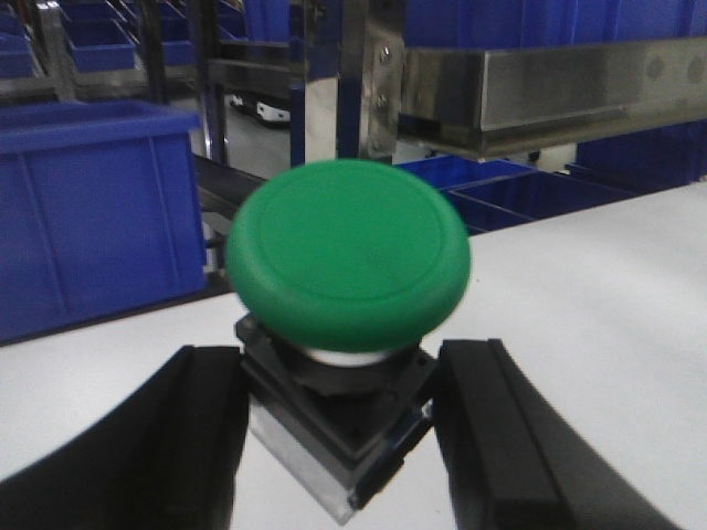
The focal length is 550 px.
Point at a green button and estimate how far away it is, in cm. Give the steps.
Location: (349, 260)
Endpoints: (228, 256), (470, 256)
Size in pixels = 470 - 228 = 242 px
Physical size ≈ 4.0 cm
Distance = focal length · physical size / size in pixels = 550 · 4.0 / 242 = 9.1 cm
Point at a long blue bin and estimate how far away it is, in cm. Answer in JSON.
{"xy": [102, 240], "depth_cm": 48.4}
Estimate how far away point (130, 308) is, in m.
0.517
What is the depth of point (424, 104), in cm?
56.8
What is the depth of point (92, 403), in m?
0.352
